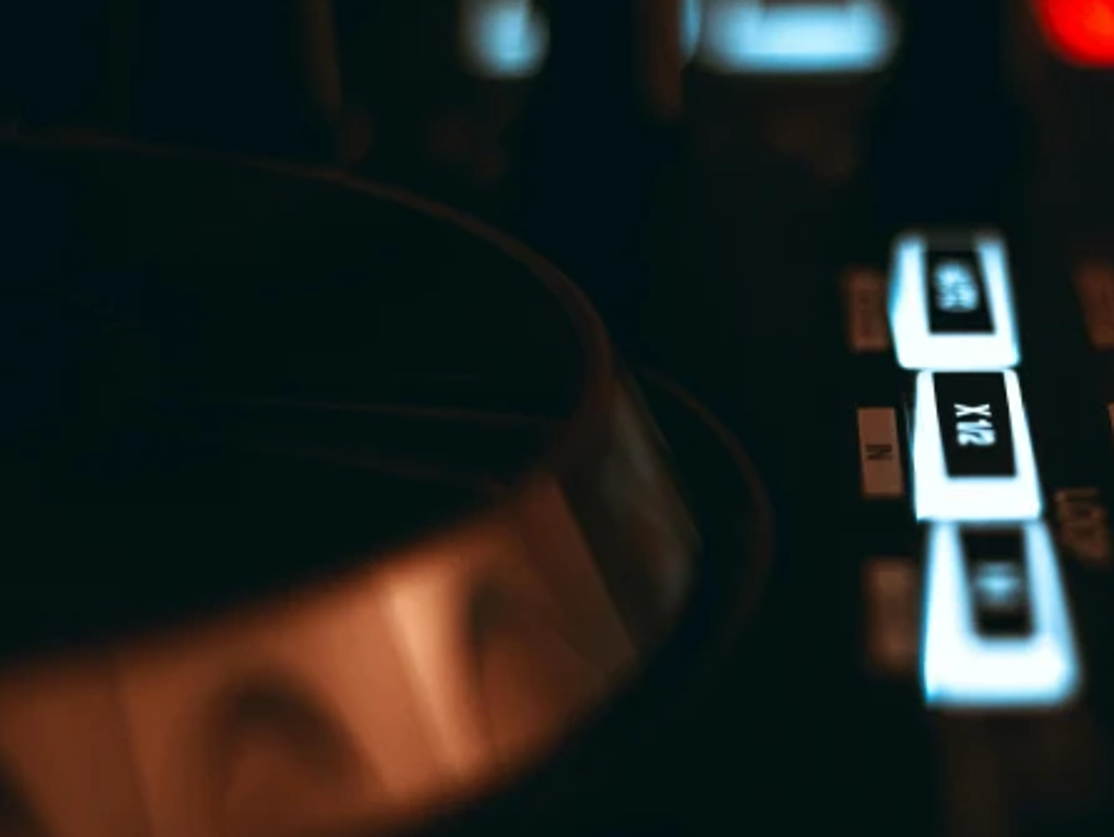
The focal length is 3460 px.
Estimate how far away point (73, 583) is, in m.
0.172
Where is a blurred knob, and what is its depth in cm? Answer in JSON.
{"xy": [950, 63], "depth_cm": 23.7}
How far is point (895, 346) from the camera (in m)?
0.213
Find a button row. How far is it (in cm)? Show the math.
Pixel: (975, 480)
Edge pixels: (940, 231), (1010, 705)
Size in the image = √((1010 − 940)² + (705 − 231)²) = 479 px
Physical size ≈ 2.7 cm
Distance = focal length × physical size ÷ size in the image = 3460 × 2.7 ÷ 479 = 19.5 cm
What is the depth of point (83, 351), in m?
0.193
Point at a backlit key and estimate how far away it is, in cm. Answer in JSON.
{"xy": [972, 448], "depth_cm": 19.9}
